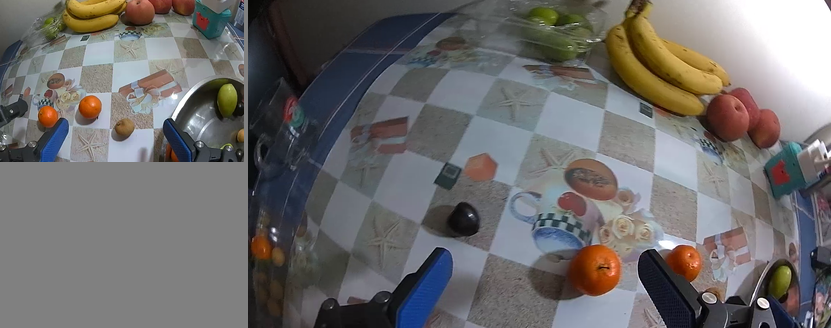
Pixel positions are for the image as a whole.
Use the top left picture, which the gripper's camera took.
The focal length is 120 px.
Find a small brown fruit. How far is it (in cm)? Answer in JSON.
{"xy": [124, 126], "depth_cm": 15.2}
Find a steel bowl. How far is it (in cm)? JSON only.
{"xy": [193, 116], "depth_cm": 15.1}
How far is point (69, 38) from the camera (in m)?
0.302
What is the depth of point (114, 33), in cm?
26.6
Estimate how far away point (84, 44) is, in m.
0.272
